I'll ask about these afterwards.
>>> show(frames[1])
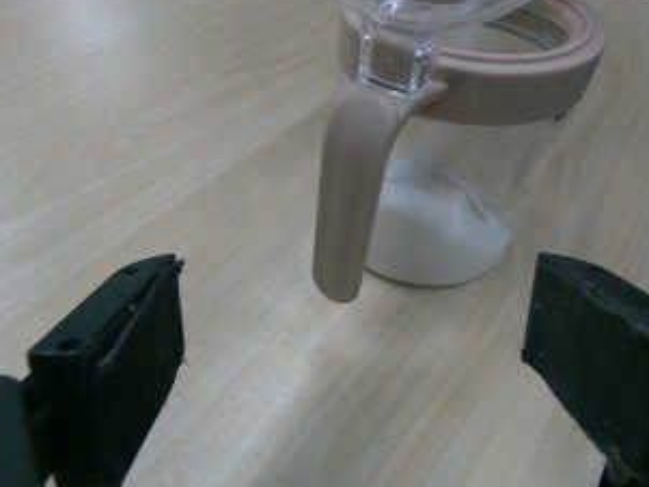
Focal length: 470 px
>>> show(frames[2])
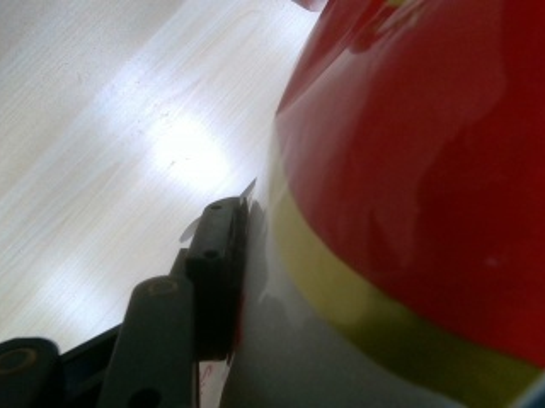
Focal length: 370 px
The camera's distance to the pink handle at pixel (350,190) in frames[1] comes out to 12.1 cm.
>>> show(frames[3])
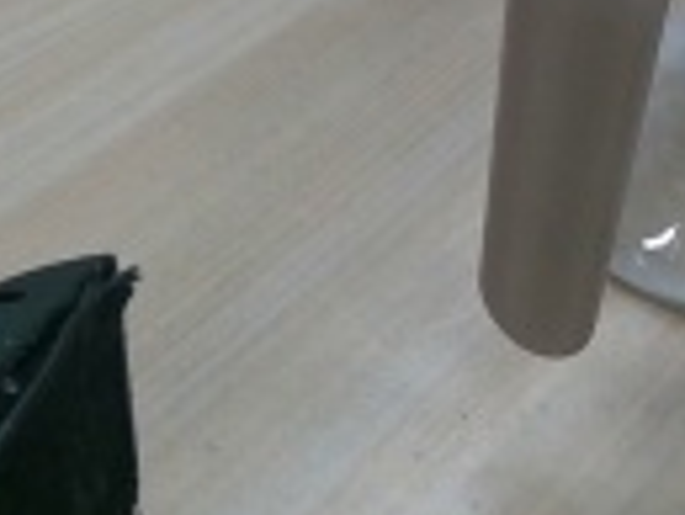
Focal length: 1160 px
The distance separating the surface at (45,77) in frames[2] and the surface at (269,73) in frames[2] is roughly 24.9 cm.
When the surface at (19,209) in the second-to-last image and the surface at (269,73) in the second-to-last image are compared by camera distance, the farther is the surface at (269,73) in the second-to-last image.
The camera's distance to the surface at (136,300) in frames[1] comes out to 7.9 cm.
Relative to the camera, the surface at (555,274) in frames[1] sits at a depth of 8.6 cm.
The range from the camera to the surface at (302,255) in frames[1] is 19.6 cm.
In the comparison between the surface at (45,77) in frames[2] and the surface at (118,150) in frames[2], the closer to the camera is the surface at (45,77) in frames[2].
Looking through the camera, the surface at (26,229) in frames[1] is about 19.9 cm away.
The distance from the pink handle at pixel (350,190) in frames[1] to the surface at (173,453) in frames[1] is 9.5 cm.
